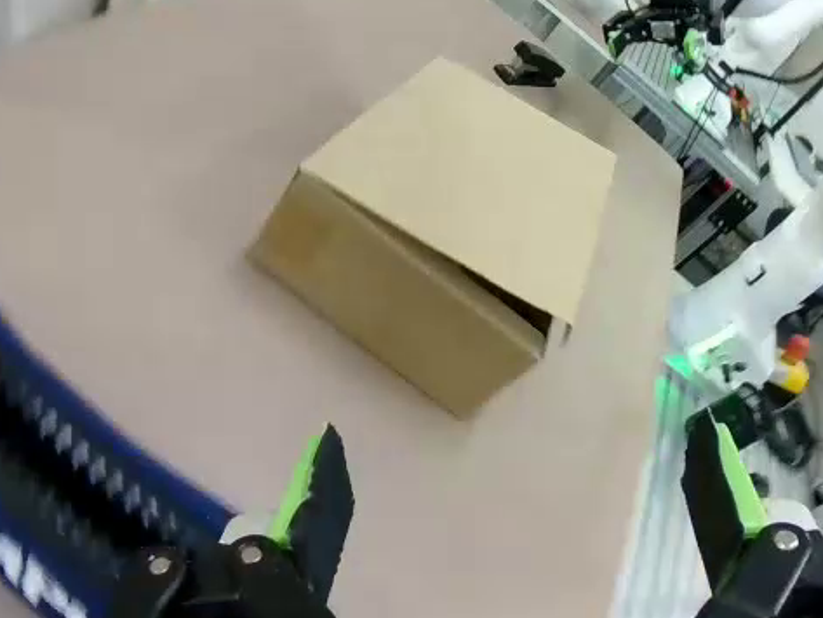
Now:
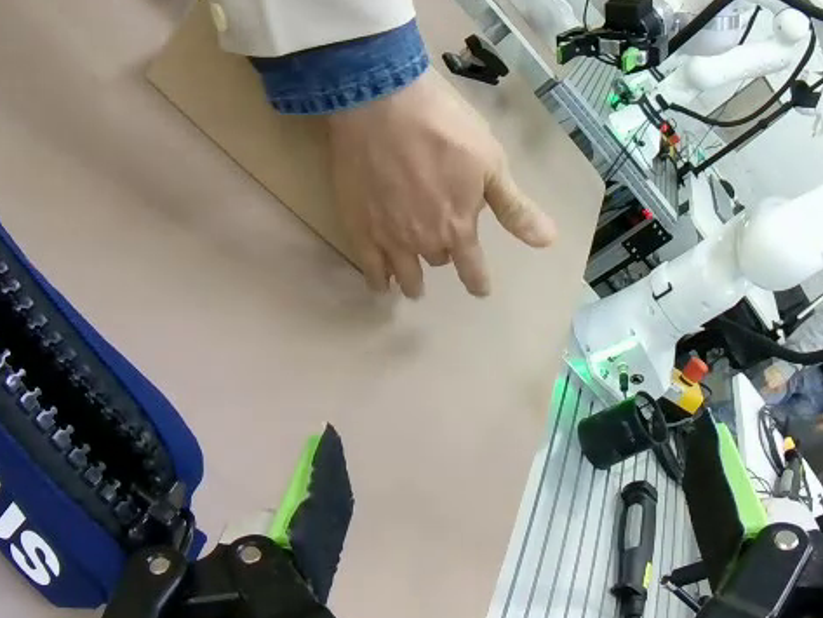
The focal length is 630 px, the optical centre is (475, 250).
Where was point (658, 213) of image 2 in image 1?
[740, 181]
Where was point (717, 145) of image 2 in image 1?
[788, 101]
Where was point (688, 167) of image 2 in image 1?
[763, 129]
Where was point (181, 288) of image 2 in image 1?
[251, 375]
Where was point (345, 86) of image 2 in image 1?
moved
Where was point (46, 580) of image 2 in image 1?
out of view
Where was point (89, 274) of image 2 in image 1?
[153, 379]
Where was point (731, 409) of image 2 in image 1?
out of view
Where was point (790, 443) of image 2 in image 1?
out of view
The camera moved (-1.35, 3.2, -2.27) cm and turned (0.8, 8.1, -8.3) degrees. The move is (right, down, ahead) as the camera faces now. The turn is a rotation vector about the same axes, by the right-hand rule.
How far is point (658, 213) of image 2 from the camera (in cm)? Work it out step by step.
Match in image 1: (740, 181)
Lens distortion: too large to triangulate
Depth by eye ≈ 194.2 cm
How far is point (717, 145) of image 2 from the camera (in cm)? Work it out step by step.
Match in image 1: (788, 101)
Lens distortion: too large to triangulate
Depth by eye ≈ 255.2 cm
